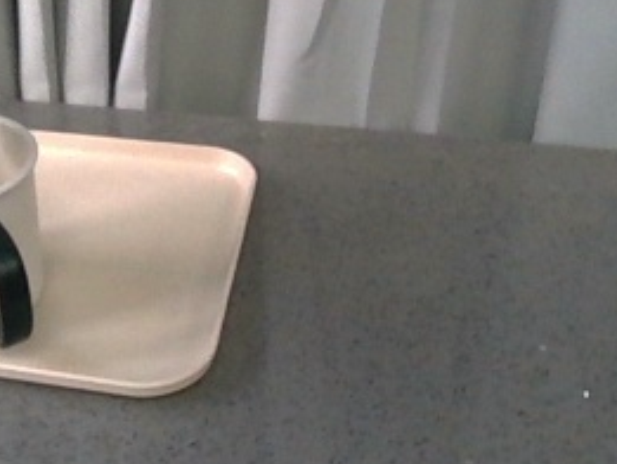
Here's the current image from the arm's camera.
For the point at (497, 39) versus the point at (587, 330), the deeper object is the point at (497, 39).
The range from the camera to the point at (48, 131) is 656 millimetres.
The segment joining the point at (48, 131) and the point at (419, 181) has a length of 261 millimetres.
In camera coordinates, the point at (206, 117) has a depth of 689 millimetres.
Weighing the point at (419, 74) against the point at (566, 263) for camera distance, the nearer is the point at (566, 263).
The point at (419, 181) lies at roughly 631 millimetres from the camera.
